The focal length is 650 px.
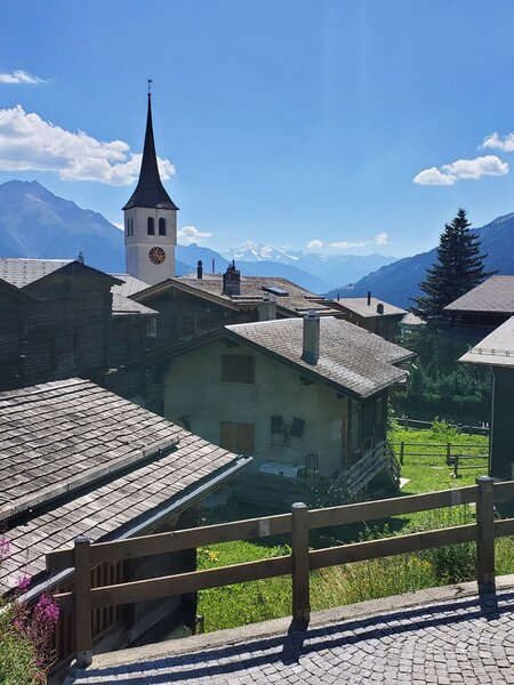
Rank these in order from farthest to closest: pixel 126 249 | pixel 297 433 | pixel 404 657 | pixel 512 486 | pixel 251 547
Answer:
pixel 126 249
pixel 297 433
pixel 251 547
pixel 512 486
pixel 404 657

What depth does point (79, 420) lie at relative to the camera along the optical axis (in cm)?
913

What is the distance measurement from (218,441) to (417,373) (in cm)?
2282

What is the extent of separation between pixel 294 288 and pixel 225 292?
1334cm

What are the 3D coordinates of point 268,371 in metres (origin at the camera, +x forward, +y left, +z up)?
(21.86, -0.40, -0.97)

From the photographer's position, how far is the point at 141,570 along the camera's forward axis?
8.18 m

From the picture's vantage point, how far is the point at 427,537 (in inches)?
253

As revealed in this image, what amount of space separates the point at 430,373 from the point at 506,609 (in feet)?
134

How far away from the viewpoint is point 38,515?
6.80 meters

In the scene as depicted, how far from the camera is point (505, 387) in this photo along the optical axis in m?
20.7

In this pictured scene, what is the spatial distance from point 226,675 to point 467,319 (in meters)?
44.6

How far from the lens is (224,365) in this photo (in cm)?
2259

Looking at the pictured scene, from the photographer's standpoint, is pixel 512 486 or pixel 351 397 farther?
pixel 351 397

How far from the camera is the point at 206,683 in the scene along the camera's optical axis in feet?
16.4

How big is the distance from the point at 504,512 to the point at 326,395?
6.61m

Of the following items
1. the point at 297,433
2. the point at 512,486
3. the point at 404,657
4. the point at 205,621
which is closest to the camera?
the point at 404,657

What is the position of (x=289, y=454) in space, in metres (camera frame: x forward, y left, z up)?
(21.41, -1.06, -3.68)

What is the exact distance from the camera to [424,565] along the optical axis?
800 centimetres

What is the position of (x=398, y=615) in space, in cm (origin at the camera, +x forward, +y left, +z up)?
(603, -130, -252)

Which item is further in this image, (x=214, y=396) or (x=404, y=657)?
(x=214, y=396)

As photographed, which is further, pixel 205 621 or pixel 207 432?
pixel 207 432

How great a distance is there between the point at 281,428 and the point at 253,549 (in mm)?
4893

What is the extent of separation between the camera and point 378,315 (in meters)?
61.3
